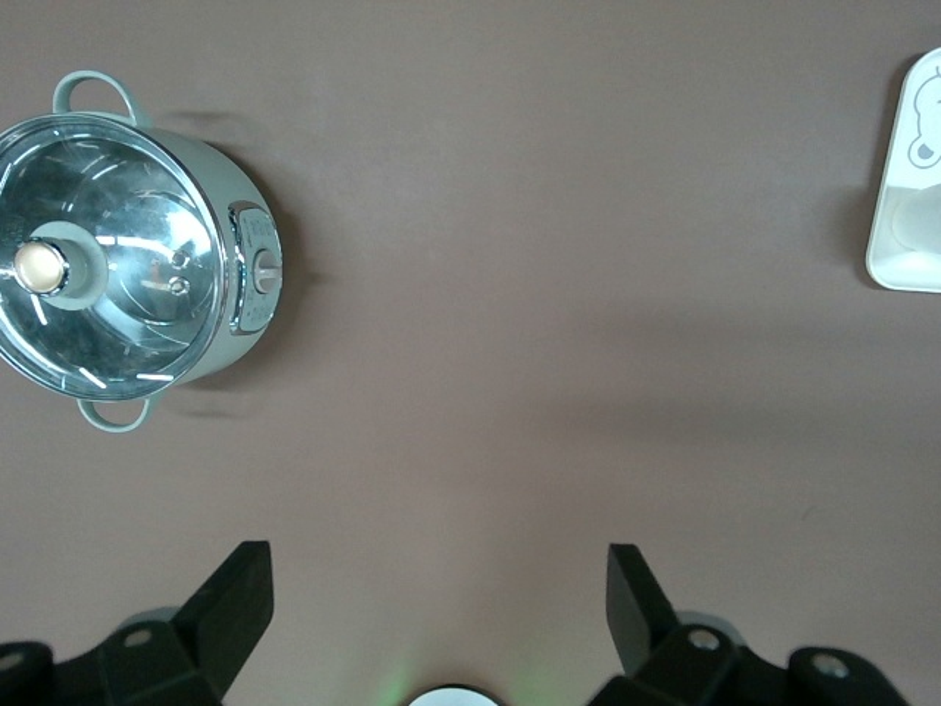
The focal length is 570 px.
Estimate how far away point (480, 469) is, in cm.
63.7
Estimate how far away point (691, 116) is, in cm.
54.9
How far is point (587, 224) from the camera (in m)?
0.576
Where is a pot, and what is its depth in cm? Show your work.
Location: (141, 249)
Endpoints: (28, 377), (198, 141)
Span in pixels = √((198 − 28)² + (377 − 141)²) = 291 px
Actual span ≈ 26.1 cm
Depth = focal length × actual span ÷ span in pixels = 570 × 26.1 ÷ 291 = 51.1 cm
